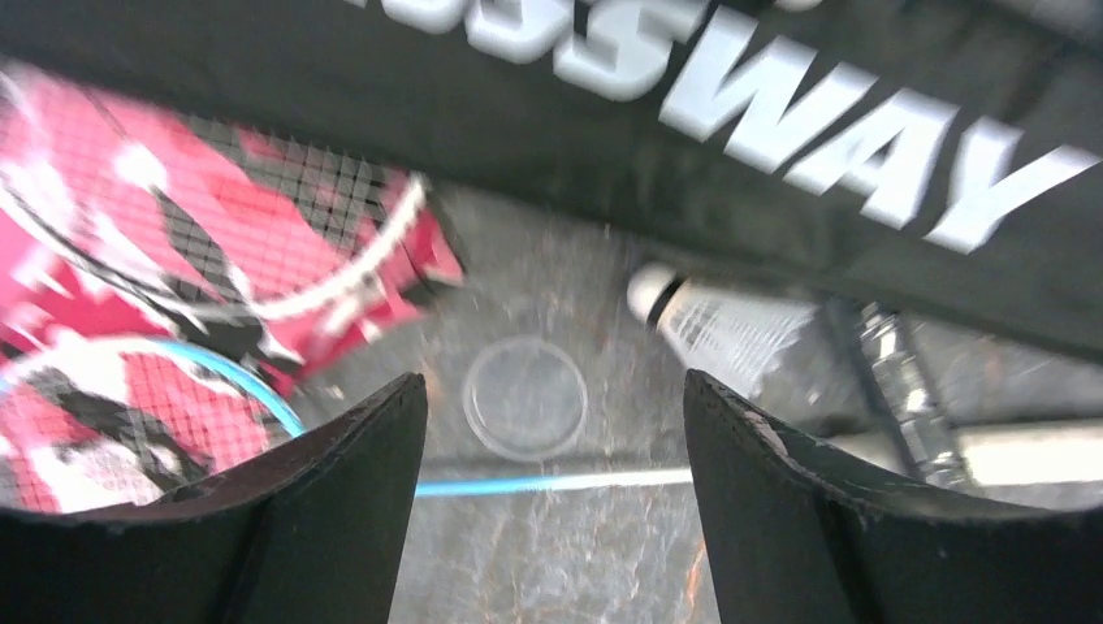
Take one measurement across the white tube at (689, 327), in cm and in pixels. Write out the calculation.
True size ≈ 6.7 cm
Edge pixels: (634, 313), (780, 350)
Size in the image = √((780 − 634)² + (350 − 313)²) = 151 px
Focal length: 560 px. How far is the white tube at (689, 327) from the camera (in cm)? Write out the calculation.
Distance from the camera = focal length × true size / size in the image = 560 × 6.7 / 151 = 24.8 cm
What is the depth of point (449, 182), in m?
0.234
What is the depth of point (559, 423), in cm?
30.1
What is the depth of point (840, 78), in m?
0.220
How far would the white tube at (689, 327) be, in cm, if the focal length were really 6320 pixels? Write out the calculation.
Distance from the camera = focal length × true size / size in the image = 6320 × 6.7 / 151 = 280.4 cm
